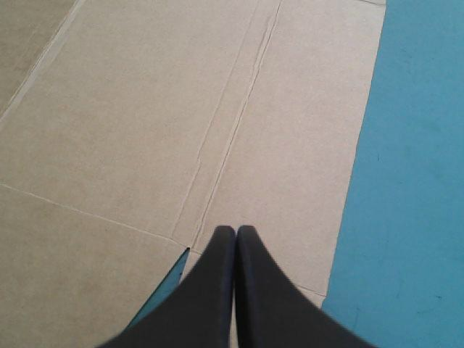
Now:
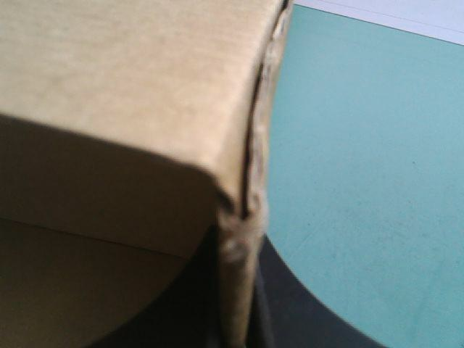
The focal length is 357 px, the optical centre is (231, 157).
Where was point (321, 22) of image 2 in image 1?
out of view
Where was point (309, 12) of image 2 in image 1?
out of view
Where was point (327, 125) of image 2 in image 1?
out of view
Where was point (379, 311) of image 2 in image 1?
[313, 26]
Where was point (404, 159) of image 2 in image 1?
out of view
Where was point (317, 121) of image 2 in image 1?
out of view
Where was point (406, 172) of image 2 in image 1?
out of view
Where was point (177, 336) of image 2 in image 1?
on the gripper
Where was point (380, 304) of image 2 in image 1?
[315, 22]
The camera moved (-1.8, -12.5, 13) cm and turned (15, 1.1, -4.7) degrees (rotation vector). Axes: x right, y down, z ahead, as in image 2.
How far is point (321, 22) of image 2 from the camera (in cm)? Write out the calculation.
Match in image 1: out of view, so can't triangulate
Depth by eye ≈ 44.6 cm
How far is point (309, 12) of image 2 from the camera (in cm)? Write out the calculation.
Match in image 1: out of view, so can't triangulate
Depth by eye ≈ 45.8 cm
